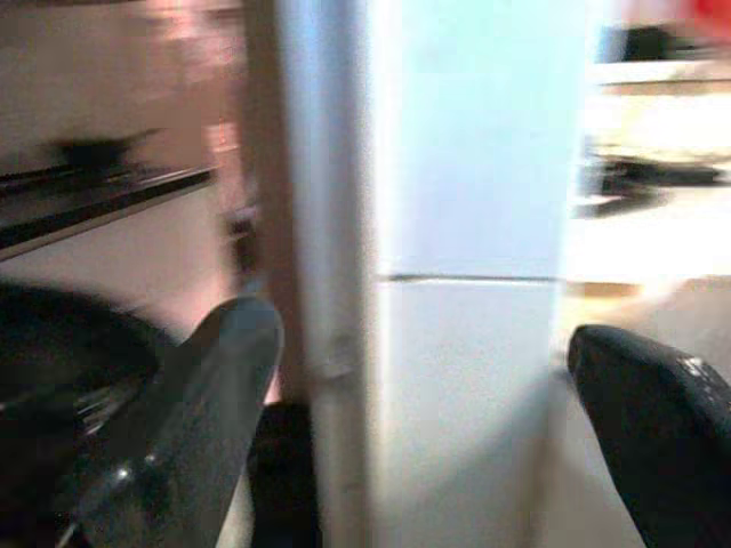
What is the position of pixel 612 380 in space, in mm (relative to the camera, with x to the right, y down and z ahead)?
(44, 19, 84)

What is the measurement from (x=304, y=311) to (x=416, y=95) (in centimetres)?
16.8

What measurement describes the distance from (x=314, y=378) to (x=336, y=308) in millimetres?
68

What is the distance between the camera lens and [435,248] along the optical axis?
1.058 ft

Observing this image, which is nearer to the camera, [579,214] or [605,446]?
[605,446]

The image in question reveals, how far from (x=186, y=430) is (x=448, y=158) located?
0.859 ft

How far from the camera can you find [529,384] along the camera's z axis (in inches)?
14.16

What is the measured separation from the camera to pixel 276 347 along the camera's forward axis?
10.2 cm

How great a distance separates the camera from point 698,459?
6.3 cm

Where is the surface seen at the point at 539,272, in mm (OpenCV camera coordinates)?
(119, -1, 326)

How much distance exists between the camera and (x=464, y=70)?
27.4cm

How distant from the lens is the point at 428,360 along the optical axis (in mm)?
361

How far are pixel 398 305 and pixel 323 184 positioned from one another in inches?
4.07

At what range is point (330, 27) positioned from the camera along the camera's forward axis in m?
0.266

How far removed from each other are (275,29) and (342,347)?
0.721 ft

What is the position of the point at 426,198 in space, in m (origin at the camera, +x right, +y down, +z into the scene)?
(0.038, -0.050, 0.307)

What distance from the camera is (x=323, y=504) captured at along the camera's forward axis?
1.419 feet

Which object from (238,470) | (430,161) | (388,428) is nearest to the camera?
(238,470)

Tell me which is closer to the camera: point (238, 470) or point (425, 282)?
point (238, 470)

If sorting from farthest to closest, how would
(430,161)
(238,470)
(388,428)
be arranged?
(388,428) → (430,161) → (238,470)

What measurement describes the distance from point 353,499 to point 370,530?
44mm

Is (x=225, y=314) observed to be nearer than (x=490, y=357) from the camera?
Yes

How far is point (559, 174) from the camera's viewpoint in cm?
29.7
